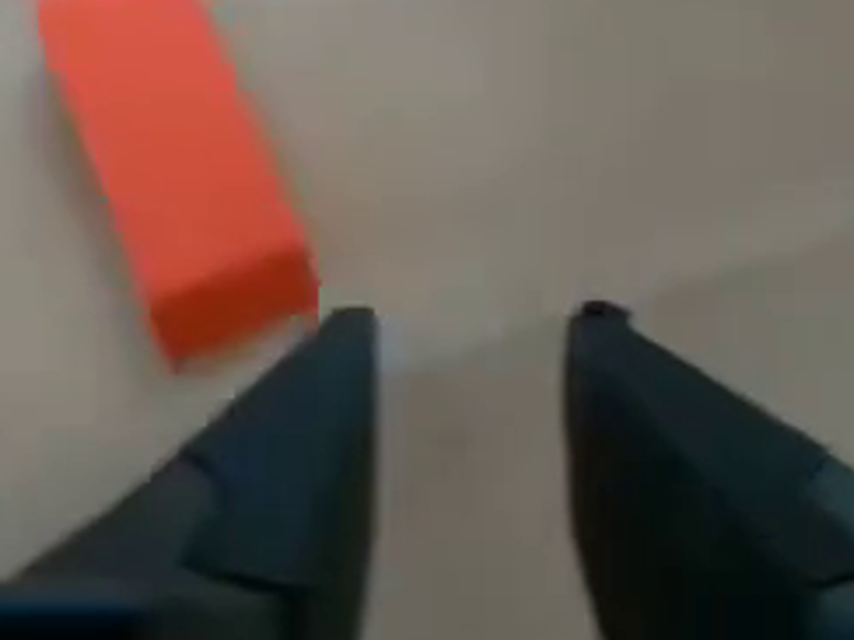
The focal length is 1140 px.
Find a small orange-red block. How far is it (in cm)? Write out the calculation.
Location: (173, 155)
Edge pixels: (99, 184), (261, 119)
Size in the image = √((261 - 99)² + (184 - 119)²) = 175 px
True size ≈ 2.1 cm
Depth = focal length × true size / size in the image = 1140 × 2.1 / 175 = 13.7 cm
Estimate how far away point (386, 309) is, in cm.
13.5
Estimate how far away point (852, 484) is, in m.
0.070
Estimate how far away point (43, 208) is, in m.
0.136
